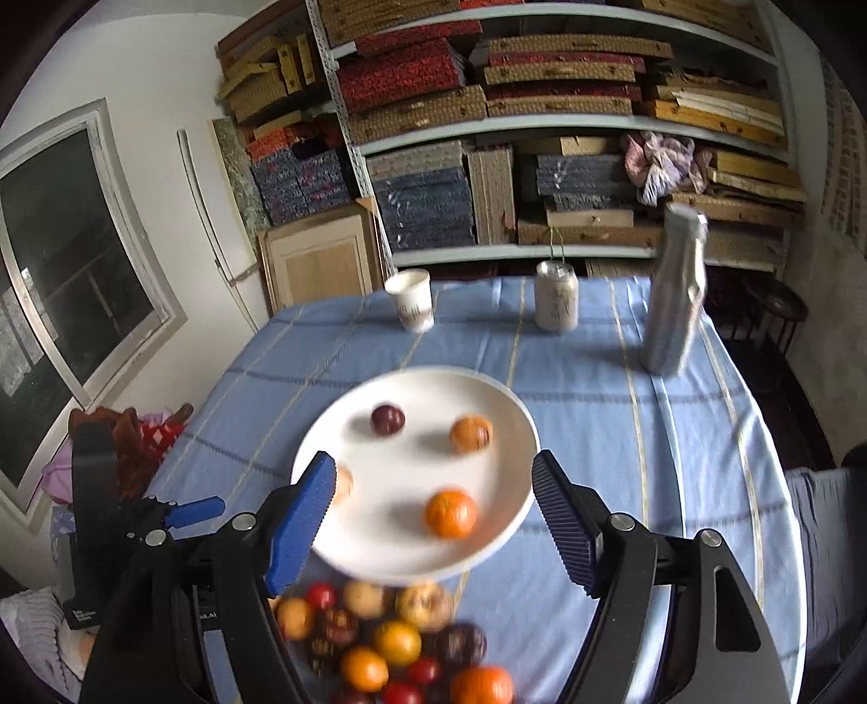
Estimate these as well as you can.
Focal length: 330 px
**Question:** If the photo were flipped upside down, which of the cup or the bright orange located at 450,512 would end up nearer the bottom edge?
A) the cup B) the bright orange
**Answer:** A)

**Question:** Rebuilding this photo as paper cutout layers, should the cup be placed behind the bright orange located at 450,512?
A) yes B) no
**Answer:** A)

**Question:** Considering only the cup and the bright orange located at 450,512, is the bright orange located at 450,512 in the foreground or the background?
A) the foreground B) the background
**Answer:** A)

